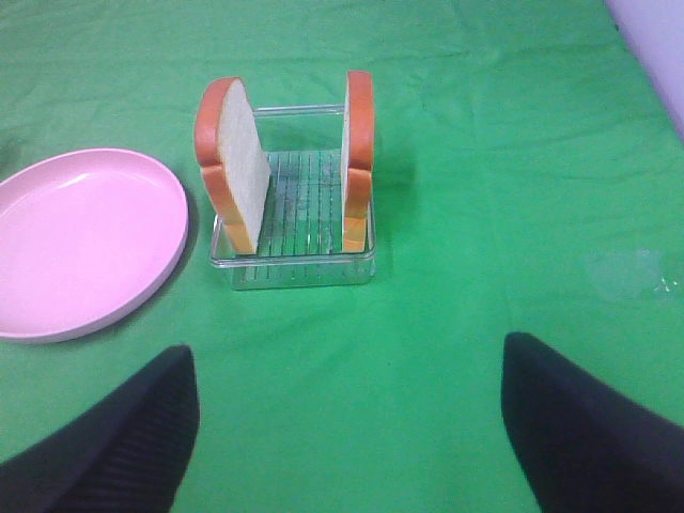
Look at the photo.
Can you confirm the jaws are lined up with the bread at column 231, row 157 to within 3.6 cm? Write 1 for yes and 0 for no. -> 0
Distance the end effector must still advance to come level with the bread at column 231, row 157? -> roughly 31.0 cm
